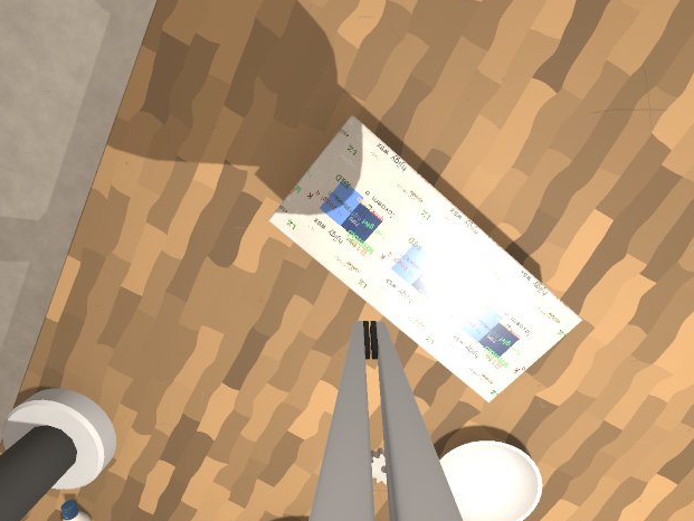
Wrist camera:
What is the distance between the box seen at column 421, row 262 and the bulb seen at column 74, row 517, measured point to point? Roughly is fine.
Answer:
Approximately 39 cm.
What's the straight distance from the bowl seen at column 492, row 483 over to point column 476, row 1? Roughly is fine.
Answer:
Approximately 36 cm.
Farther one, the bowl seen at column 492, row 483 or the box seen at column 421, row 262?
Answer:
The bowl.
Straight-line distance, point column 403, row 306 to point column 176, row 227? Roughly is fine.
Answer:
Approximately 18 cm.
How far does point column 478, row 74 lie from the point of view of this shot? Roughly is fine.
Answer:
Approximately 27 cm.
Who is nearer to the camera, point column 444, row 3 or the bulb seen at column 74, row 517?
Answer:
Point column 444, row 3.
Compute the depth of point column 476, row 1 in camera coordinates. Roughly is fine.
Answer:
Approximately 26 cm.
